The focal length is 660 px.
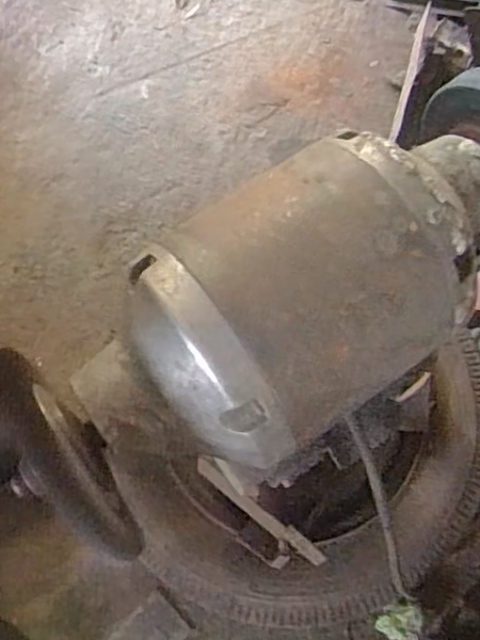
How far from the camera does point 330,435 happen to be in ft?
1.798

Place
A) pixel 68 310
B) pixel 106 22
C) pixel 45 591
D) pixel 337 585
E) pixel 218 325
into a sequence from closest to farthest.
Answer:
pixel 218 325, pixel 337 585, pixel 45 591, pixel 68 310, pixel 106 22

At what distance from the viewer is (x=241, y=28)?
46.50 inches

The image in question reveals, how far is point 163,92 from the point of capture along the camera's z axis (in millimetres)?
1142

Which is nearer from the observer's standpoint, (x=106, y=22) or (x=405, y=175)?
(x=405, y=175)

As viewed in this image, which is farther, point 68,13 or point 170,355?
point 68,13

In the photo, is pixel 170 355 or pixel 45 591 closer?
pixel 170 355

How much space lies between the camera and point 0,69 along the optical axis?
1154 mm

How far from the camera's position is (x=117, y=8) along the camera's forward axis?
1.199 meters

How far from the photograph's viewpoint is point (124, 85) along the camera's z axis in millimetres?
1145

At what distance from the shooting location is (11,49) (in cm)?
116.6

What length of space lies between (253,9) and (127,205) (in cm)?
44.5

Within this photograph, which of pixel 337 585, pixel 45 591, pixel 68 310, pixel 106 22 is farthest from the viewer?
pixel 106 22

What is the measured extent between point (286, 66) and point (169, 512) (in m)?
0.774

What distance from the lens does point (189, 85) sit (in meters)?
1.143

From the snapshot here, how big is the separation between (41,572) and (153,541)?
0.214m

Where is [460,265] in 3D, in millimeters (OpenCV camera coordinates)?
(129, -32, 384)

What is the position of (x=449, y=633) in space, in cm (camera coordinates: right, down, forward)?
(27.3, 40.7, 85.4)

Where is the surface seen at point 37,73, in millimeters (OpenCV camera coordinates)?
(-348, -426, 1153)

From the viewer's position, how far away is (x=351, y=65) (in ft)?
3.761

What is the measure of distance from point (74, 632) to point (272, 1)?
107.3 cm

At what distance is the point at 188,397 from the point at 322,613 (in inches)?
20.19

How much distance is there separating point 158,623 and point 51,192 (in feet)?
2.202
